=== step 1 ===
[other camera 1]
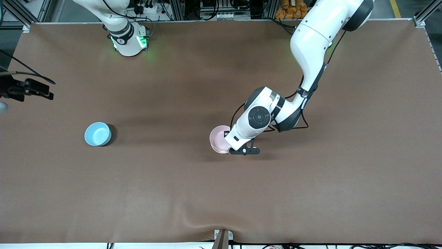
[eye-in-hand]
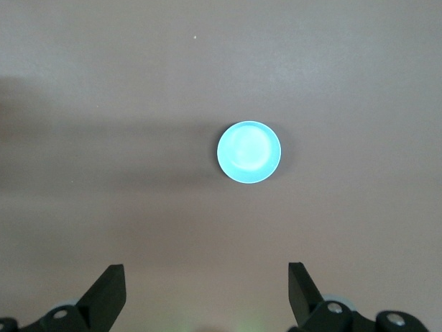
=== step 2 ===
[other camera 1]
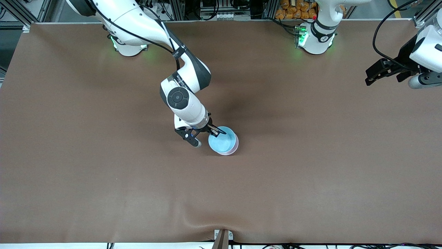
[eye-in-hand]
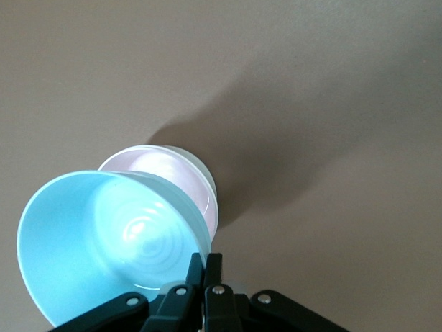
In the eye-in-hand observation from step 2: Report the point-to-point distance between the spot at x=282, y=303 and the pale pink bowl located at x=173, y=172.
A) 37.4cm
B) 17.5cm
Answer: B)
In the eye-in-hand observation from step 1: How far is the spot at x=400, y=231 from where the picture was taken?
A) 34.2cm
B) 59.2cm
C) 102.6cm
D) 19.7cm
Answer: B)
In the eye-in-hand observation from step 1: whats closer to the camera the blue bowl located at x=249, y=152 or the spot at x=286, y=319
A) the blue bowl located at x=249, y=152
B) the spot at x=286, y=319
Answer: A)
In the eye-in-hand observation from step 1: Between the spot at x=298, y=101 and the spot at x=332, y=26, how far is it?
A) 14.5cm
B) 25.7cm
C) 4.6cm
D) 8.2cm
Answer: A)
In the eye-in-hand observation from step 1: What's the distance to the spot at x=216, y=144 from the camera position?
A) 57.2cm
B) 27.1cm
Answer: A)
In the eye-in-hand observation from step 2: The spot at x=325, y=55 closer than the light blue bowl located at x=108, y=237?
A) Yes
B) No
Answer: B)
